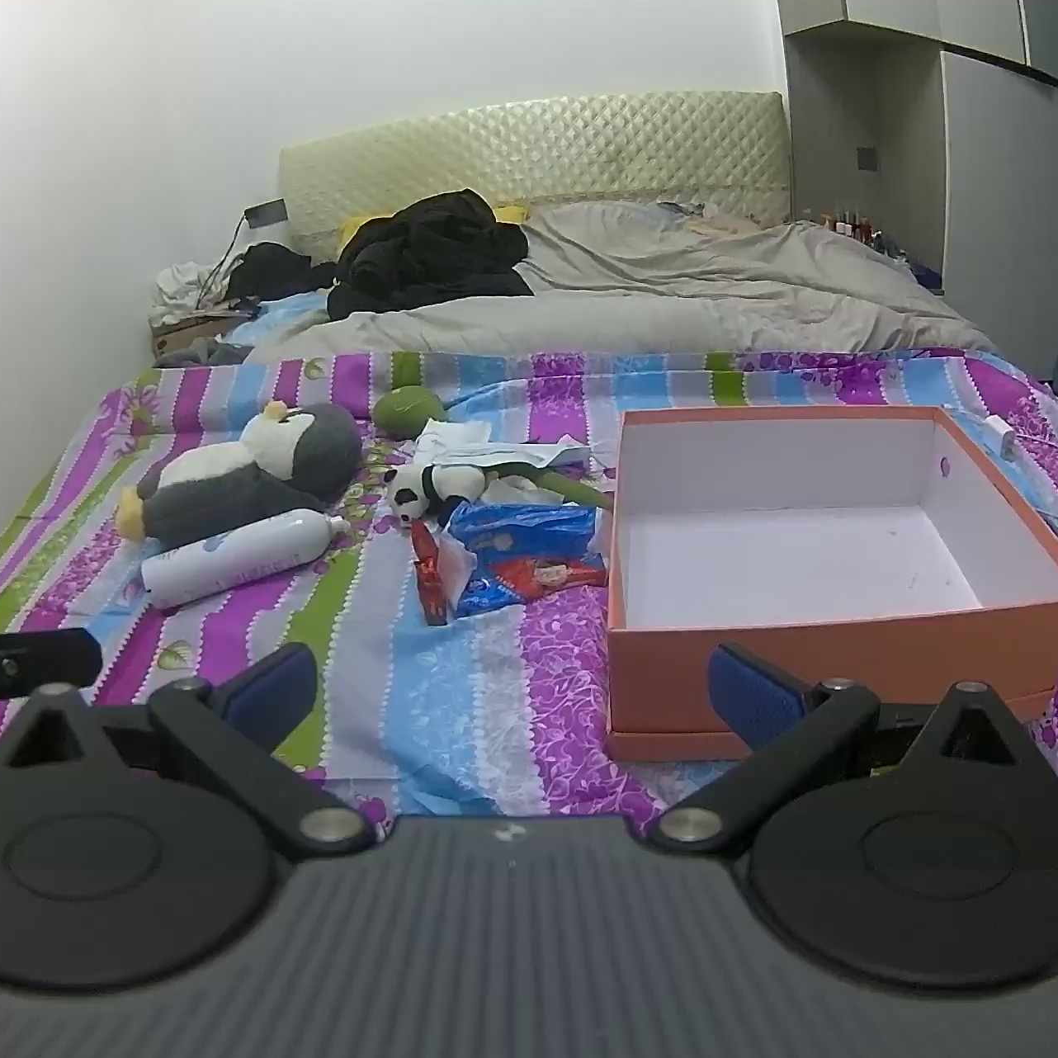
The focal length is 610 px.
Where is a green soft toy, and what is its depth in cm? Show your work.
Pixel: (400, 414)
Edge pixels: (380, 428), (436, 395)
Apparent size = √((436 − 380)² + (428 − 395)²) = 65 px
Physical size ≈ 9.4 cm
Distance from the camera = focal length × physical size / apparent size = 610 × 9.4 / 65 = 88.2 cm
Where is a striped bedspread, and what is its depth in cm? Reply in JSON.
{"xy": [473, 715], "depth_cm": 43.8}
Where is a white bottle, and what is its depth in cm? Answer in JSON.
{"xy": [262, 548], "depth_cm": 61.8}
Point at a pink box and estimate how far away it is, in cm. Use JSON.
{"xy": [844, 540], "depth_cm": 54.6}
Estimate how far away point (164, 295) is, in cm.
179.2
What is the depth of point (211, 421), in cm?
96.8
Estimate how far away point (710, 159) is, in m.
1.82
